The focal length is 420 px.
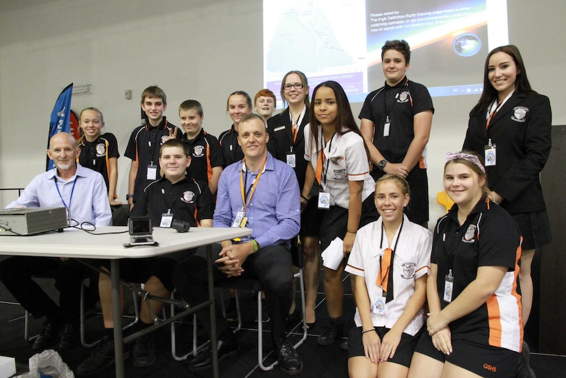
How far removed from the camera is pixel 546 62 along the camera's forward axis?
12.7ft

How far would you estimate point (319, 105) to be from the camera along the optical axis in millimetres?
2213

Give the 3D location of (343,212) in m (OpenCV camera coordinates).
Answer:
(0.32, 0.13, 2.26)

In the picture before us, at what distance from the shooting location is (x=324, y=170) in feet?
7.45

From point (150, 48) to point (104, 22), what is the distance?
33.4 inches

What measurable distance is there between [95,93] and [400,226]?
205 inches

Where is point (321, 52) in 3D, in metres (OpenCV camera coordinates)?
(0.41, -1.46, 4.49)

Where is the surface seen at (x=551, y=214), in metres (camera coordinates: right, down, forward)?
(1.32, 0.13, 2.07)

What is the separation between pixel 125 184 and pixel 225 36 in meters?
2.37

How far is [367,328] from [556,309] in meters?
1.05

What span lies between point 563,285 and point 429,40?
2.89m

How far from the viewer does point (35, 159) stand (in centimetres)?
614

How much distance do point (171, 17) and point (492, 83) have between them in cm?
440

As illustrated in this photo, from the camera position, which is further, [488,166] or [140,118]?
[140,118]

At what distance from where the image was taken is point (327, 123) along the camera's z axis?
7.32 ft

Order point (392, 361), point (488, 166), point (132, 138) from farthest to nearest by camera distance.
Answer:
point (132, 138) → point (488, 166) → point (392, 361)

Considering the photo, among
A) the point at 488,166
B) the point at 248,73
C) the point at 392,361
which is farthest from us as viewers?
the point at 248,73

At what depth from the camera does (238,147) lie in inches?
117

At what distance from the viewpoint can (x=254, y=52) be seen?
493cm

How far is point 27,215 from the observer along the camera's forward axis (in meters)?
1.63

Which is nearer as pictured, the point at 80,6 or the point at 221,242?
the point at 221,242

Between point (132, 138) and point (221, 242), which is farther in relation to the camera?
point (132, 138)

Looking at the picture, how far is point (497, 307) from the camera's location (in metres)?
1.47
